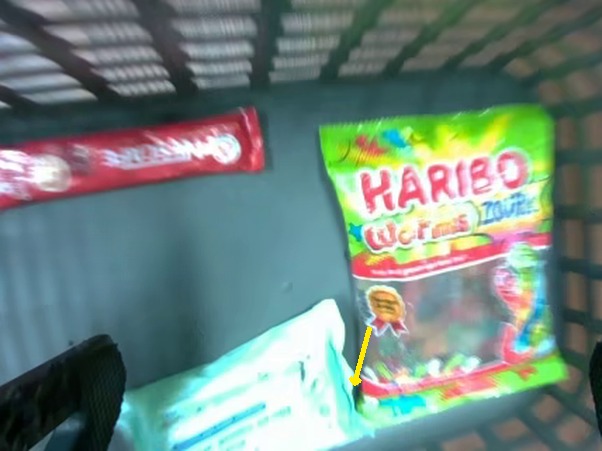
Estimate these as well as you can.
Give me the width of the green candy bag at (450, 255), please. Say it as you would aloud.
twelve centimetres

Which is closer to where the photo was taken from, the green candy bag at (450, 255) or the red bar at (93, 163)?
the red bar

